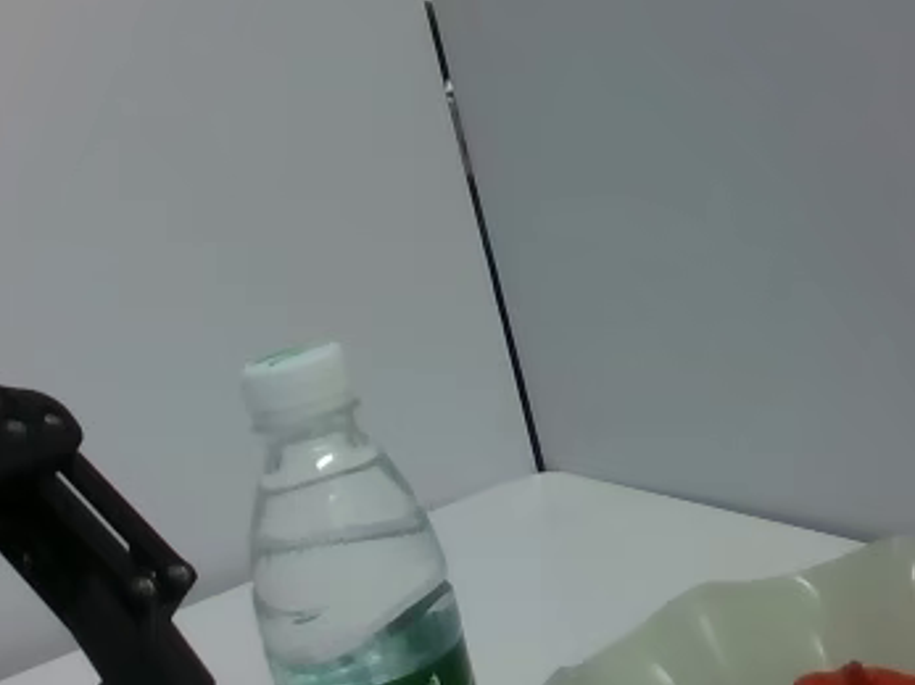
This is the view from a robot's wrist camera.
**Question:** If a level laser beam moves upward across the image from its bottom, which of the white cap near (294, 385) or the bottle near (359, 617) does it cross first?
**Answer:** The bottle

**Question:** Of the two sideways gaps around the white cap near (294, 385), is the gap to the left border the larger one?
**Answer:** No

**Question:** Relative to the white cap near (294, 385), is the camera's pointing error a leftward one?
**Answer:** No

